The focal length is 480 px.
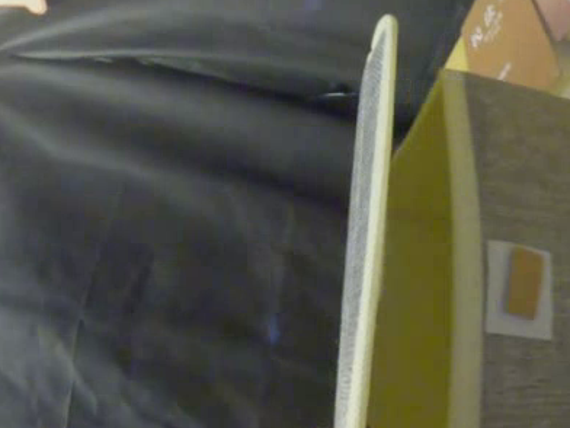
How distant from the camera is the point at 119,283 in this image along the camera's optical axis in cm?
92.1

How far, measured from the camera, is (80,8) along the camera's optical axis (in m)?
0.996

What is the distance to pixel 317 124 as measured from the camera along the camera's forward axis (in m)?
1.054

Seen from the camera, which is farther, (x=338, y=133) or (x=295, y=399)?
(x=338, y=133)

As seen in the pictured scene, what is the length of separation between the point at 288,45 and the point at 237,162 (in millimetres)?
321

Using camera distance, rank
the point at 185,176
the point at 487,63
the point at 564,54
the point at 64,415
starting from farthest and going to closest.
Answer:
the point at 185,176
the point at 64,415
the point at 487,63
the point at 564,54

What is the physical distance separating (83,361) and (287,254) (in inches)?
18.93

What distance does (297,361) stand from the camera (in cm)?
84.7

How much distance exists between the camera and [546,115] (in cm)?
21.4

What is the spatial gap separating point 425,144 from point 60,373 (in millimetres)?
861

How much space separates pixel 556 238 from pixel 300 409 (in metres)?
0.744

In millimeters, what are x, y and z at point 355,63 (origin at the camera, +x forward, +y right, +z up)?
(1015, 148, 389)

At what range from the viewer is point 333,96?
108.5cm

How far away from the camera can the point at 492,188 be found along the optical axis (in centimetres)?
18.7

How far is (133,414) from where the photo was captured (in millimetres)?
796

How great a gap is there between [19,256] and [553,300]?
1051 mm

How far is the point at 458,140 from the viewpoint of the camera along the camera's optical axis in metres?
0.198

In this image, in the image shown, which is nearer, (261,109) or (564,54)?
(564,54)

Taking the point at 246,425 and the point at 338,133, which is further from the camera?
the point at 338,133

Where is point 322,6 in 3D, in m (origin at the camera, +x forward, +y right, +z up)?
(0.894, 0.062, 0.489)

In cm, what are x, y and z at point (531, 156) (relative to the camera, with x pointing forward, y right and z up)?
(19.9, 11.3, 3.3)

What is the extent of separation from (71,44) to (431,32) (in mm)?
907

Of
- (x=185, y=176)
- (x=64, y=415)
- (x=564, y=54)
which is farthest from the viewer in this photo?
(x=185, y=176)
